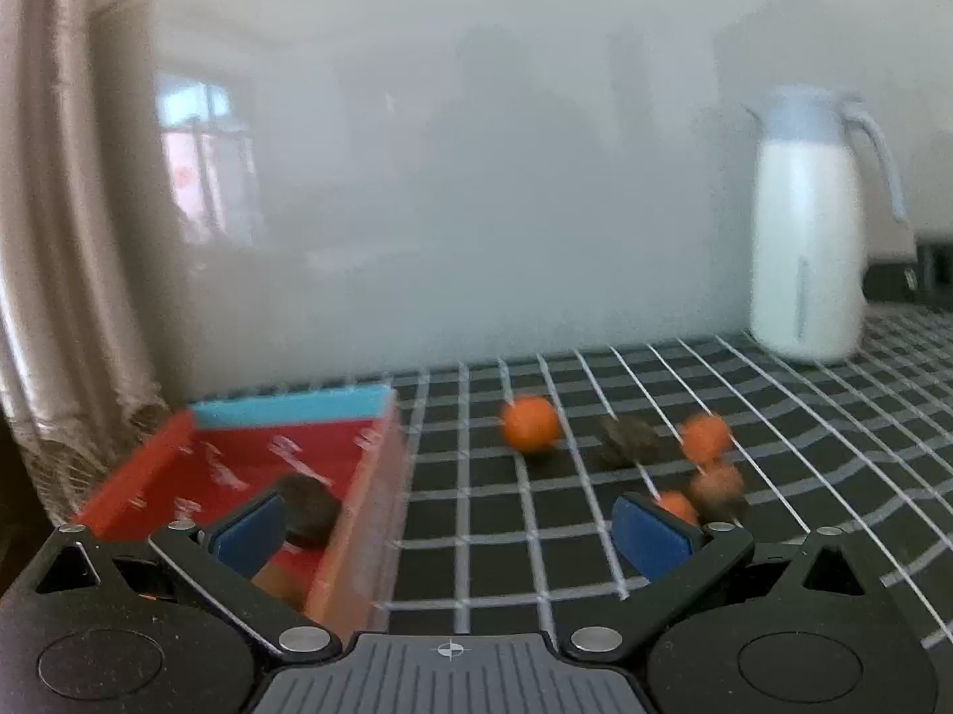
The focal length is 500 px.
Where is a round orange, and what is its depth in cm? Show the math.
Location: (531, 422)
Endpoints: (525, 396), (535, 453)
Size in the image = √((535 - 525)² + (453 - 396)²) = 58 px
Physical size ≈ 3.9 cm
Distance = focal length · physical size / size in the image = 500 · 3.9 / 58 = 33.6 cm
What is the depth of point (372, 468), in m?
0.244
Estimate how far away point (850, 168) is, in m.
0.318
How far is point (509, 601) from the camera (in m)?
0.220
